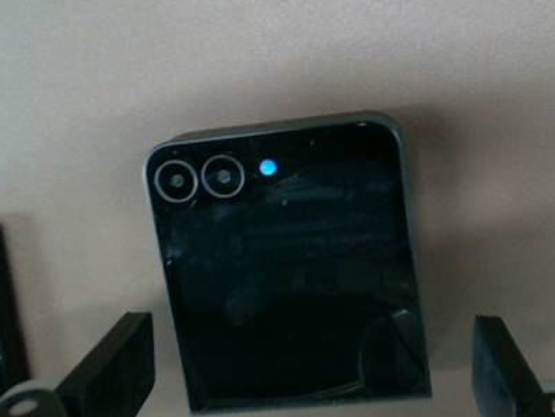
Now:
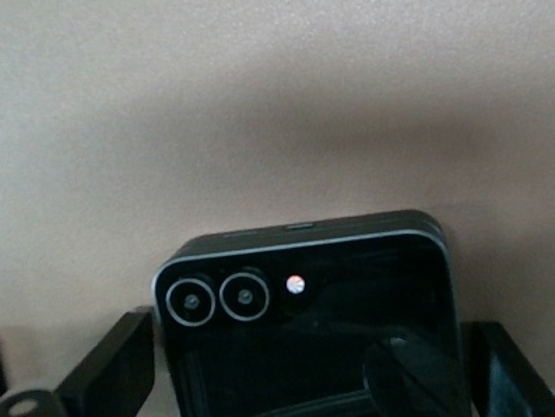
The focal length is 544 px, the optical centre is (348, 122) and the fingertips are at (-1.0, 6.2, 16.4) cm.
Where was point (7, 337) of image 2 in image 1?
[12, 223]
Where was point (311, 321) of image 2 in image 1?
[281, 200]
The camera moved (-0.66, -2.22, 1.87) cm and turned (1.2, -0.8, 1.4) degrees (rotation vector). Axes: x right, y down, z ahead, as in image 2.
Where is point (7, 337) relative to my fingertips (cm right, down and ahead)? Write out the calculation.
In image 1: (12, 223)
Lens distortion: small
Without the rotation = (12, 223) rotated by (-1.2, 0.8, -1.4) degrees = (24, 242)
Parallax in y = 242 - 337 = -95 px
Pixels from centre = 242 - 122 = 120 px
Depth = (focal length * move down - pixels from centre * move ahead) / parallax = (544 * (-2.22) - 120 * 1.87) / (-95) = (-1207.68 - 224.4) / (-95) = -1432.08 / (-95) = 15.1 cm
Right of the camera ≈ -9.6 cm
Down from the camera ≈ 6.1 cm
From the fingertips = (right, down, depth) - fingertips = (-9.6, 6.1, 15.1) - (-1.0, 6.2, 16.4) = (-8.6, -0.1, -1.3) cm
Between the fingers? no
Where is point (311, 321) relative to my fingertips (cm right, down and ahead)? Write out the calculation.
In image 1: (281, 200)
Lens distortion: small
Without the rotation = (281, 200) rotated by (-1.2, 0.8, -1.4) degrees = (291, 213)
Parallax in y = 213 - 321 = -108 px
Pixels from centre = 213 - 122 = 91 px
Depth = (focal length * move down - pixels from centre * move ahead) / parallax = (544 * (-2.22) - 91 * 1.87) / (-108) = (-1207.68 - 170.17) / (-108) = -1377.85 / (-108) = 12.8 cm
Right of the camera = (x - centre x) * depth / focal length = (311 - 348) * 12.8 / 544 = -0.9 cm
Down from the camera = (y - centre y) * depth / focal length = (321 - 122) * 12.8 / 544 = 4.7 cm
From the fingertips = (right, down, depth) - fingertips = (-0.9, 4.7, 12.8) - (-1.0, 6.2, 16.4) = (0.1, -1.5, -3.6) cm
Between the fingers? no
